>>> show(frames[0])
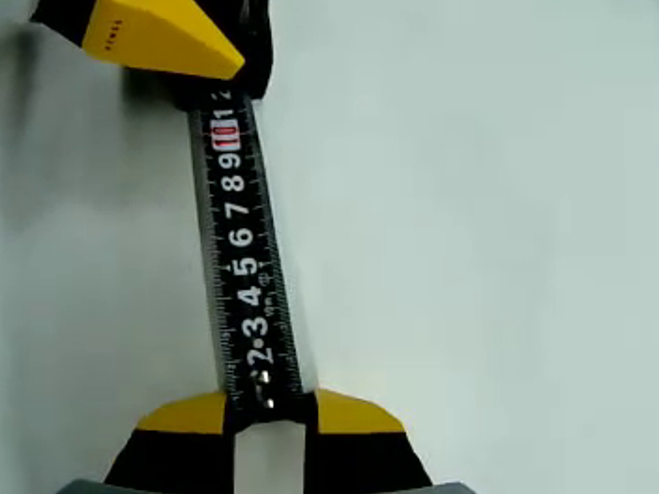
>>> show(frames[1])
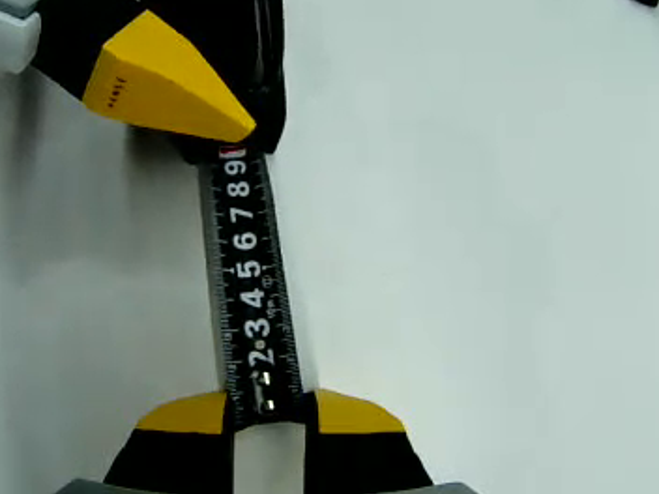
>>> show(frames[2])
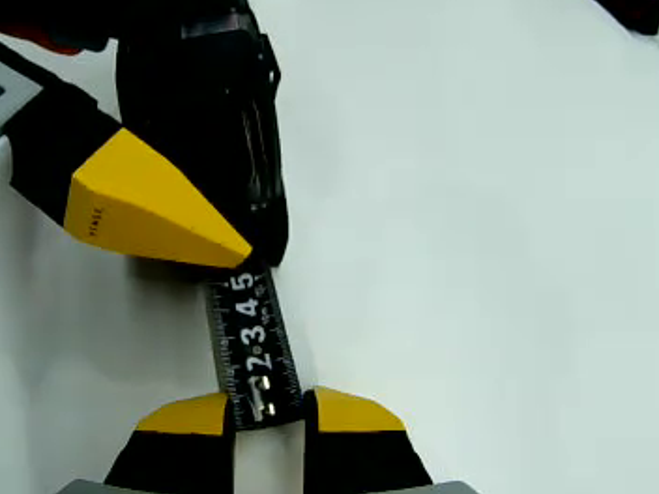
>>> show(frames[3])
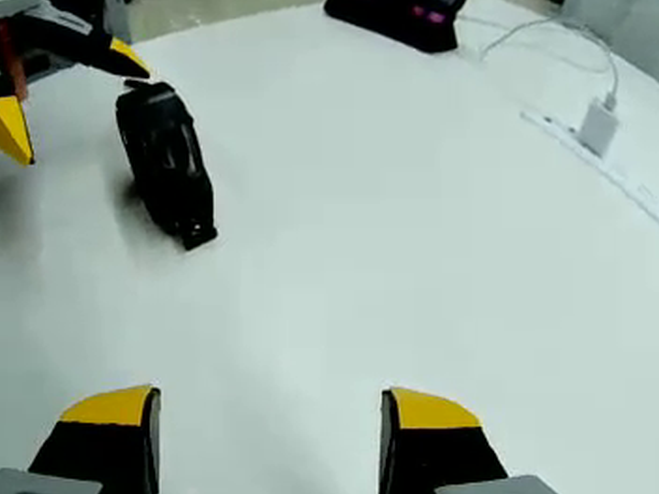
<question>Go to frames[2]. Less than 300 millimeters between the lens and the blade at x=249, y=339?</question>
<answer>yes</answer>
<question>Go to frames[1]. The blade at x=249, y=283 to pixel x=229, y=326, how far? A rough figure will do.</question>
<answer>15 millimeters</answer>
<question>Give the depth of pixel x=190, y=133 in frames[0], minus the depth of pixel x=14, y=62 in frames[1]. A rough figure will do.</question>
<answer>75 millimeters</answer>
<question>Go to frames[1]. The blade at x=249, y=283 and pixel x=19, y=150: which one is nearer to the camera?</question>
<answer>the blade at x=249, y=283</answer>
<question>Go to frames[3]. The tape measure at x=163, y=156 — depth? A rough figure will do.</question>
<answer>232 millimeters</answer>
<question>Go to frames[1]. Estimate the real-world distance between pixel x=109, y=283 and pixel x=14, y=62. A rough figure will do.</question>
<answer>92 millimeters</answer>
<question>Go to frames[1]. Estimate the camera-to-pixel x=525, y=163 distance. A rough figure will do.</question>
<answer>167 millimeters</answer>
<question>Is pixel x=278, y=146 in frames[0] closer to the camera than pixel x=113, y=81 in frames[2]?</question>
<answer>yes</answer>
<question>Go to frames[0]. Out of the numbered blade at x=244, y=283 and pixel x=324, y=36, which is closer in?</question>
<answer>the numbered blade at x=244, y=283</answer>
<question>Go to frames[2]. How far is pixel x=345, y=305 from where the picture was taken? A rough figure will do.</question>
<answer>151 millimeters</answer>
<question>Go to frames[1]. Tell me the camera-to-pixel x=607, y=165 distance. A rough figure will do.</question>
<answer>174 millimeters</answer>
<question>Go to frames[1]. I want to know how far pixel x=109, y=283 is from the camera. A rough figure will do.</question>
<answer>138 millimeters</answer>
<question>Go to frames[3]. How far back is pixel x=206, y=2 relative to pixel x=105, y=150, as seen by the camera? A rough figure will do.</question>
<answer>2293 millimeters</answer>
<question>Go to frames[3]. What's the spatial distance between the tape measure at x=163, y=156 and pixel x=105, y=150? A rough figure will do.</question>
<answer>135 millimeters</answer>
